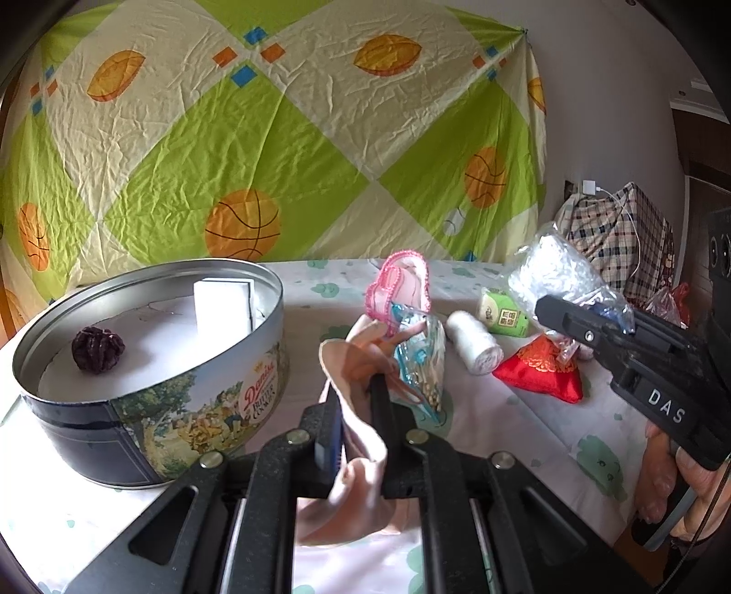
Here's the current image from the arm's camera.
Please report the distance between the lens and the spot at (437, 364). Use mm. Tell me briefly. The camera sees the spot at (437, 364) at a depth of 198 millimetres.
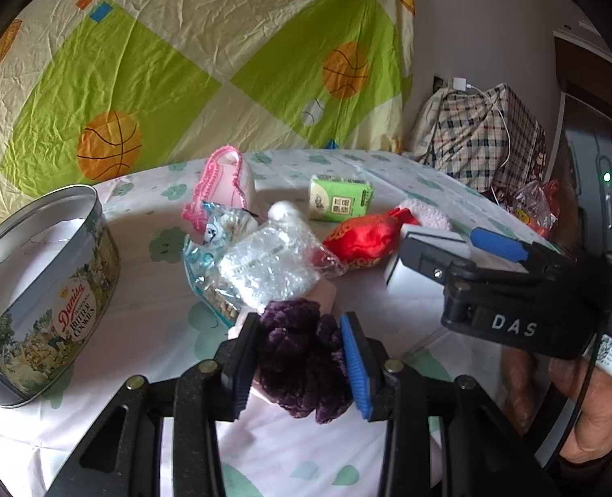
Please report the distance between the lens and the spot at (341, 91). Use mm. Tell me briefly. The camera sees the spot at (341, 91) at a depth of 523 millimetres.
